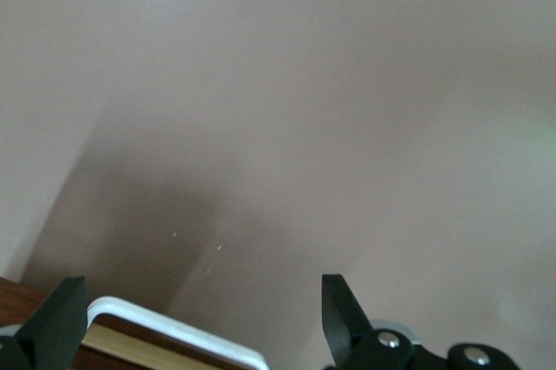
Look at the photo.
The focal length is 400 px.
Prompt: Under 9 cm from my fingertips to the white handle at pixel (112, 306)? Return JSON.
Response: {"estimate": false}

